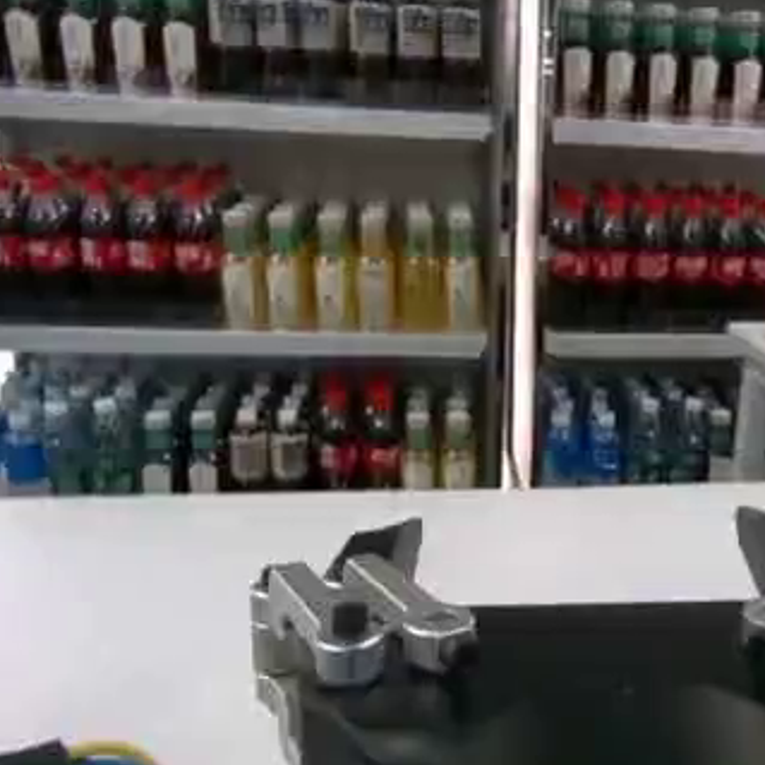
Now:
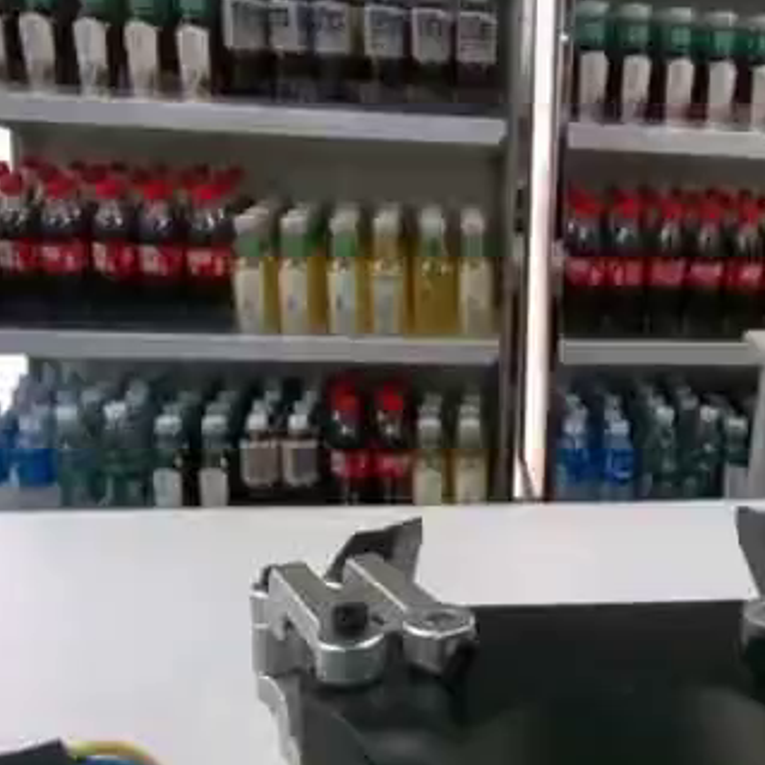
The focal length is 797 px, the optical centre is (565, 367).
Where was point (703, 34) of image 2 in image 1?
[686, 30]
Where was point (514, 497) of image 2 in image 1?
[502, 488]
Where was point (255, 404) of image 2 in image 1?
[244, 398]
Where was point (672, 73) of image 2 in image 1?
[656, 68]
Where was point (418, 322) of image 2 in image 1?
[405, 317]
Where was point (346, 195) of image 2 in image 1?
[332, 191]
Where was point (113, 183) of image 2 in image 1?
[100, 179]
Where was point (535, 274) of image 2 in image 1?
[522, 268]
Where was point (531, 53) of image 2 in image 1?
[515, 49]
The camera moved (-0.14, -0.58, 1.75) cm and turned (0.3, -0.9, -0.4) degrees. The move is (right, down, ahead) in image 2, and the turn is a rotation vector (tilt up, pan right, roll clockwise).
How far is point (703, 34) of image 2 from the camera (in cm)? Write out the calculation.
Same point in image 1: (686, 30)
Lens distortion: small
With the camera's turn undone = (686, 30) rotated by (-0.3, 0.9, 0.4) degrees = (701, 35)
Parallax in x = 701 - 703 = -2 px, too small to triangulate
Depth: about 131.8 cm
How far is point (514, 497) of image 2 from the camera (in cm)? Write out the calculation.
Same point in image 1: (502, 488)
Lens distortion: small
With the camera's turn undone = (502, 488) rotated by (-0.3, 0.9, 0.4) degrees = (514, 492)
Parallax in y = 492 - 497 = -5 px, too small to triangulate
Depth: about 135.3 cm
